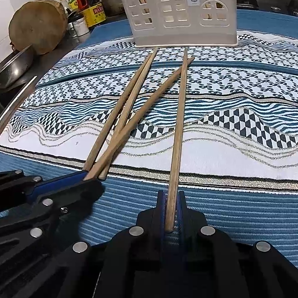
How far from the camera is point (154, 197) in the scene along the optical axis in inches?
5.27

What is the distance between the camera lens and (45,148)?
0.207 meters

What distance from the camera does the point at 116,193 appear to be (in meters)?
0.144

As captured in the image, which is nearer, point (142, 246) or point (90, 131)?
point (142, 246)

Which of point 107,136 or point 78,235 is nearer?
point 78,235

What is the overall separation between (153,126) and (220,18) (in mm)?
206

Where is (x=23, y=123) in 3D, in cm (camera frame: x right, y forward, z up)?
(-22.9, 26.7, 4.5)

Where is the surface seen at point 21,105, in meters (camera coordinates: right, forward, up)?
(-0.290, 0.324, 0.096)

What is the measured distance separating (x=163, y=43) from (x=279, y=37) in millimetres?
238

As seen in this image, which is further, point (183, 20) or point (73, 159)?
point (183, 20)

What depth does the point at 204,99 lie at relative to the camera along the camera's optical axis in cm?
18.1

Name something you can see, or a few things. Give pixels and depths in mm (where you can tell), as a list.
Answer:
- round wooden chopping block (37,28): 573 mm
- metal bowl (10,68)
- chopstick (179,127): 163 mm

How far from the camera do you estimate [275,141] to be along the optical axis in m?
0.129

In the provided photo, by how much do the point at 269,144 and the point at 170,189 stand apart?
0.303ft

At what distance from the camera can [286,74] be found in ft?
0.566

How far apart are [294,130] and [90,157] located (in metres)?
0.198

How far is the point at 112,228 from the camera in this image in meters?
0.127

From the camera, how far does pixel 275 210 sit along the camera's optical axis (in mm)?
100
